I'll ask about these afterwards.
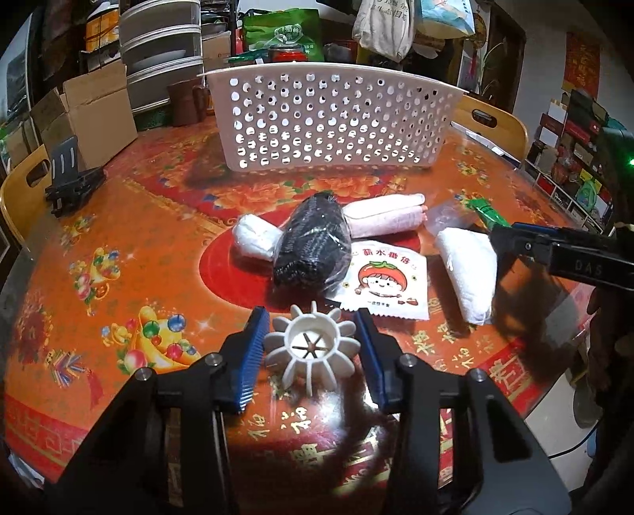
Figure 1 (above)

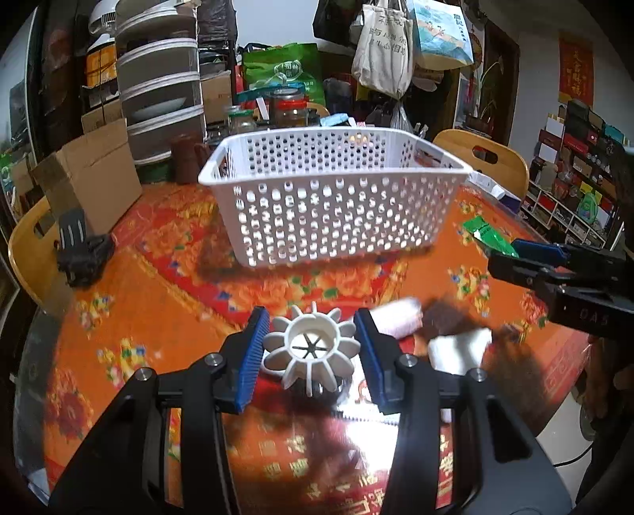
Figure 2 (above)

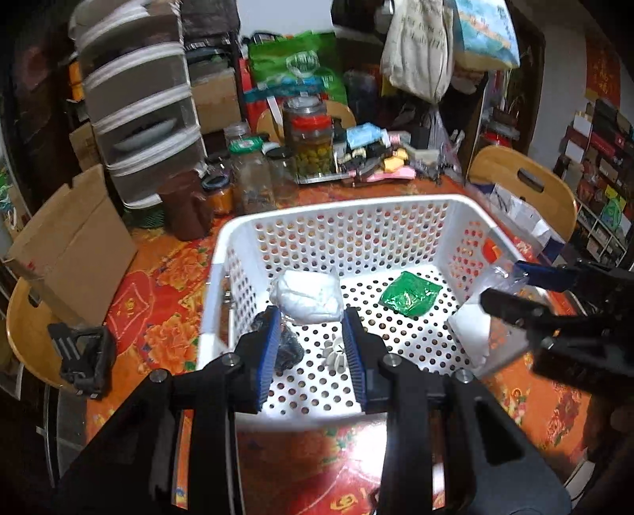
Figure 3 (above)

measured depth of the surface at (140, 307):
0.317 meters.
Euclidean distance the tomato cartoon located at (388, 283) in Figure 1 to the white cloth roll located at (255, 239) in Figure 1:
0.091 meters.
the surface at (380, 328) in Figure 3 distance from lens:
0.273 meters.
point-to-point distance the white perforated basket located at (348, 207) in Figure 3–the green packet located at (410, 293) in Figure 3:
0.138 meters.
